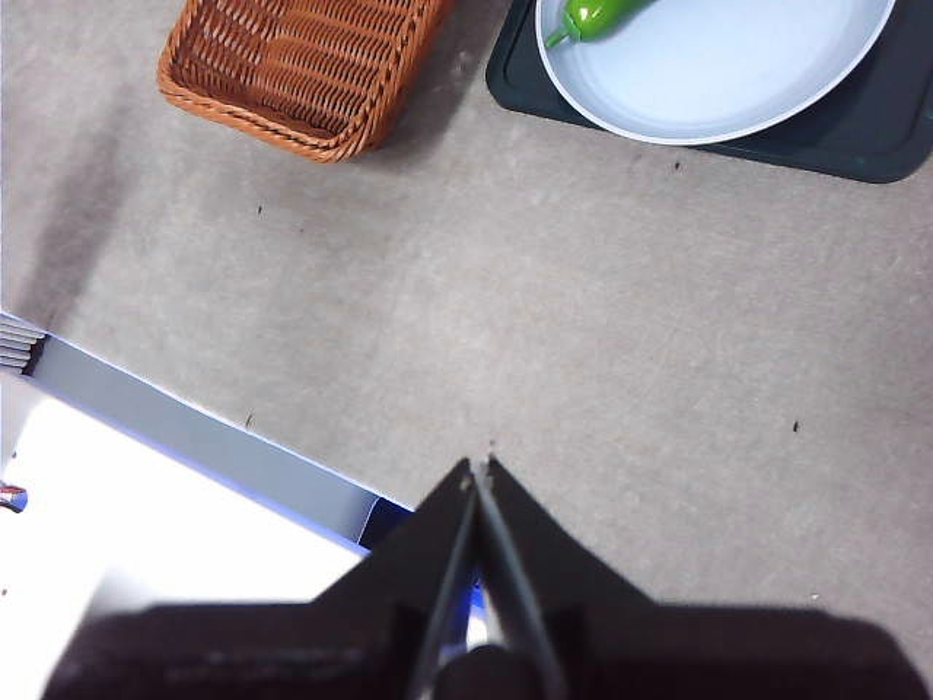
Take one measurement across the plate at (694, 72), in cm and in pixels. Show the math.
Real span ≈ 16.1 cm
Opposite edges: (548, 72), (847, 72)
Span in pixels = 847 − 548 = 299 px
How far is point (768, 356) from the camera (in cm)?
35.7
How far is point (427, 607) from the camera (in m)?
0.077
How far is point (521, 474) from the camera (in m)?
0.389
